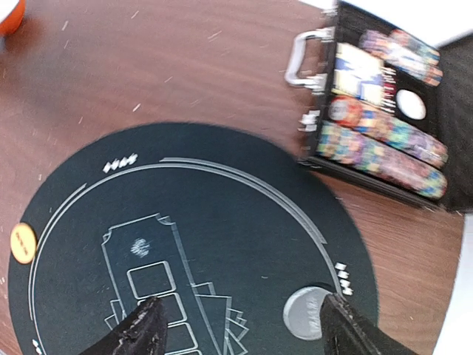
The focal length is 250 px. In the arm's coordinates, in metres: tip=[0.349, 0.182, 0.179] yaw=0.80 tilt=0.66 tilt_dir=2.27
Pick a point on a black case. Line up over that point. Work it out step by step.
Black case: at (447, 121)
Spot straight below the gripper: (231, 267)
Gap right in the image ≈ 0.309 m
Gap up in the image ≈ 0.167 m
Image right, in the arm's axes = (cos(yaw), sin(yaw)) = (cos(0.80), sin(0.80)) = (0.697, 0.717)
Image up, in the arm's axes = (-sin(yaw), cos(yaw)) = (-0.717, 0.697)
Move = gap right × image right + gap up × image up = 0.309 × (0.697, 0.717) + 0.167 × (-0.717, 0.697) = (0.096, 0.338) m
New position = tip + move = (0.349, 0.182) + (0.096, 0.338) = (0.445, 0.520) m
Length of the move = √(0.096² + 0.338²) = 0.351 m
Lined up before the move (within 0.02 m)? 0.351 ≥ 0.02, so no
